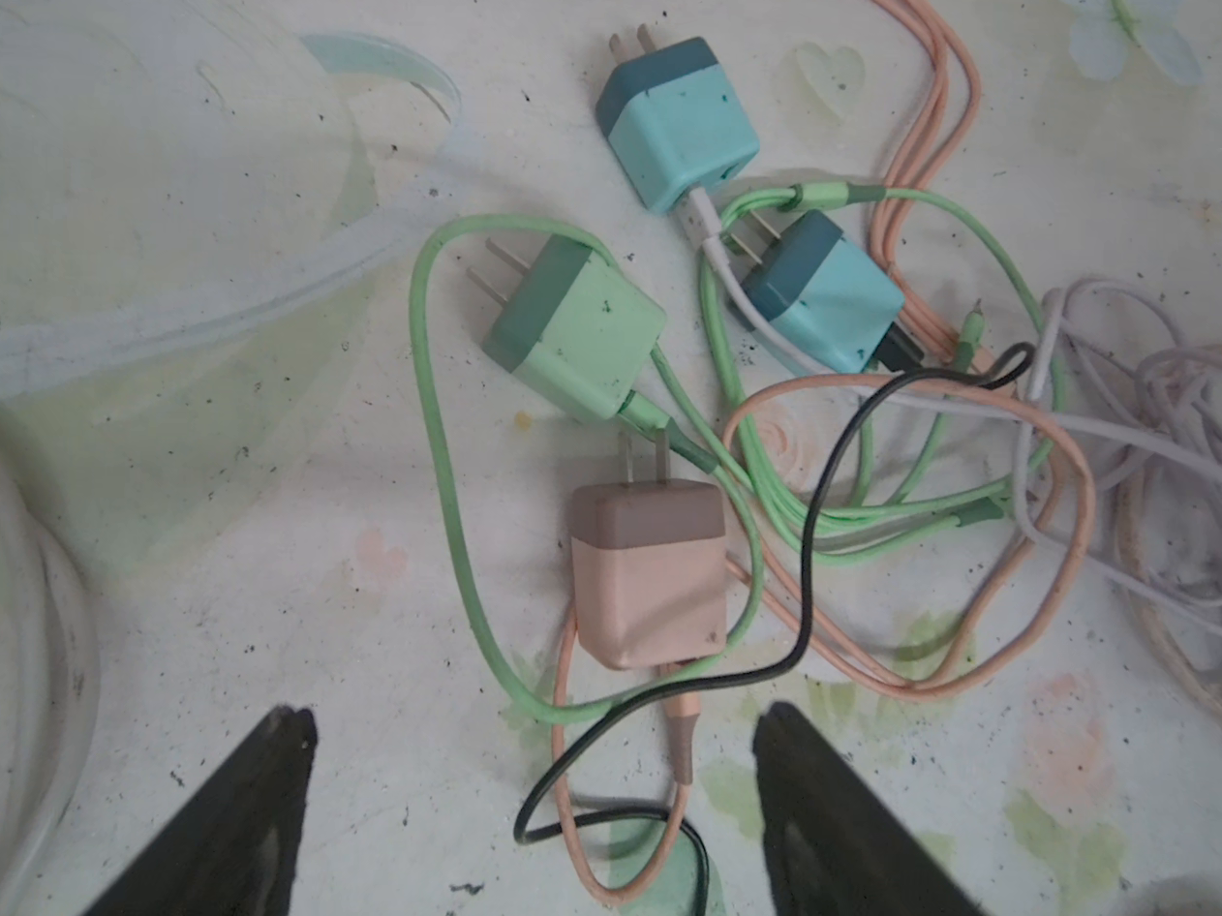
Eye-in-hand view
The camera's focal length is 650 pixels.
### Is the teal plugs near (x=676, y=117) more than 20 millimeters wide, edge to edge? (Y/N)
Y

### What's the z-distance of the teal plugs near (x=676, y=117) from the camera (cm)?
Roughly 22.2 centimeters

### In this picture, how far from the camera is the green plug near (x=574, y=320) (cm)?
Roughly 19.6 centimeters

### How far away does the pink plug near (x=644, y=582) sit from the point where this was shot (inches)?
Roughly 7.1 inches

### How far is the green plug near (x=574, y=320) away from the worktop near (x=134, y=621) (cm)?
Roughly 14.5 centimeters

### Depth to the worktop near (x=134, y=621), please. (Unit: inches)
Roughly 7.0 inches

